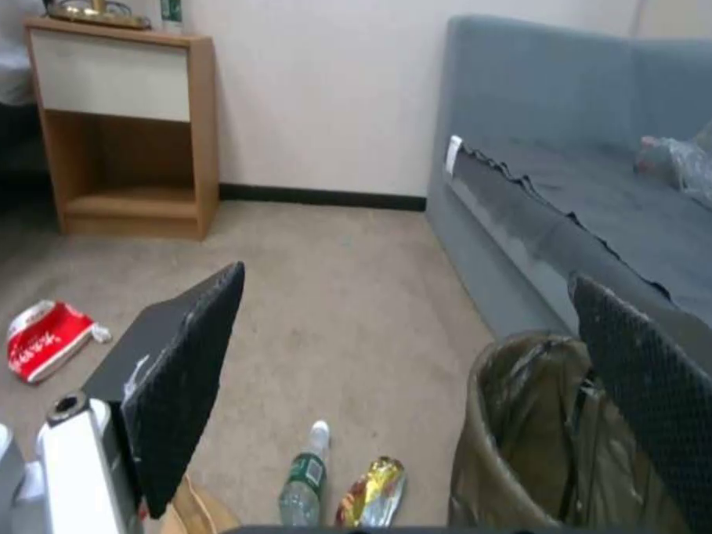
the spot at pixel (643,128) distance from viewpoint	124.0 centimeters
foreground pick, the trash can at (547,446) vs the spot at pixel (348,114)	The trash can at (547,446)
nearer of the spot at pixel (699,325) and the spot at pixel (658,268)	The spot at pixel (699,325)
